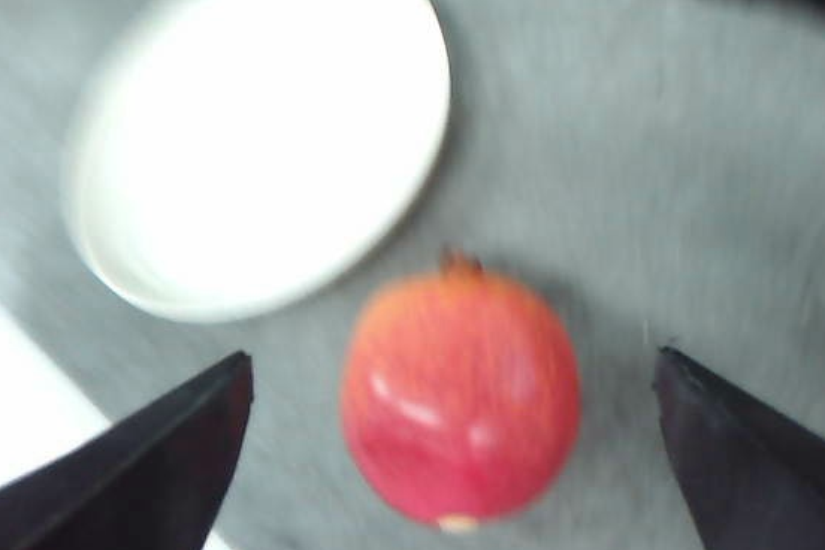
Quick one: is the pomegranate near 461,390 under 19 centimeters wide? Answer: Yes
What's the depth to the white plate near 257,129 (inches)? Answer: About 13.9 inches.
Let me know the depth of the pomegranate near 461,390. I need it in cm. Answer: Approximately 18.9 centimeters.
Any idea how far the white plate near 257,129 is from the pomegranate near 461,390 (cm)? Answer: The distance is about 21.5 centimeters.
